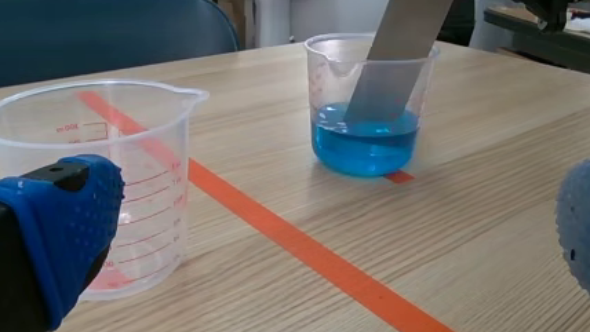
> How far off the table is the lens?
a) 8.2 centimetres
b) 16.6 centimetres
b) 16.6 centimetres
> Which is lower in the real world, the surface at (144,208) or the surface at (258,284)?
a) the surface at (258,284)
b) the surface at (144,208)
a) the surface at (258,284)
